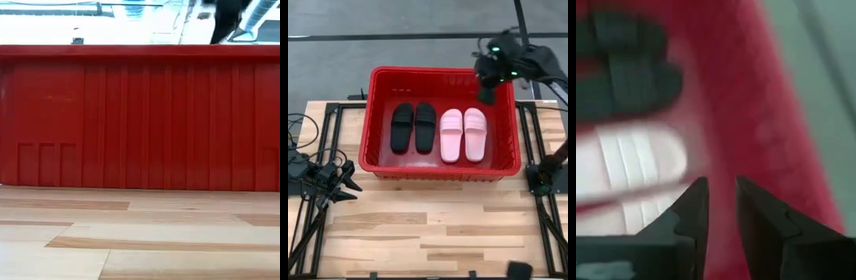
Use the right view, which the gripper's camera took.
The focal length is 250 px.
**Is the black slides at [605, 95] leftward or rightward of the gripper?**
left

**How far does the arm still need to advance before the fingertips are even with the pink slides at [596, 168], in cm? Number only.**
23.2

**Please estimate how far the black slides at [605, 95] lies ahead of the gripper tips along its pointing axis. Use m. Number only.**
0.290

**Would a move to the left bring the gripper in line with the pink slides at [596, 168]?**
Yep.

